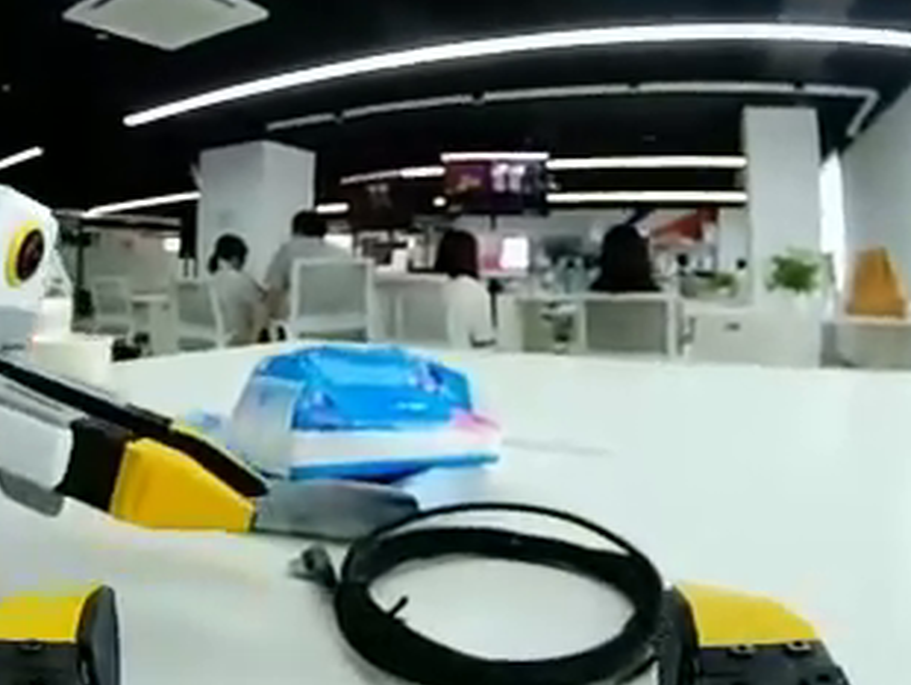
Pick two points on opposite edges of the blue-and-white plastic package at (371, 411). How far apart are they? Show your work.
True size ≈ 13.5 cm
Edge pixels: (236, 411), (474, 411)
Size in the image = 474 - 236 = 238 px
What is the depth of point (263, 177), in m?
5.452
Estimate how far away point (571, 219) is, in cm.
544.1
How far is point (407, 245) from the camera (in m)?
4.022
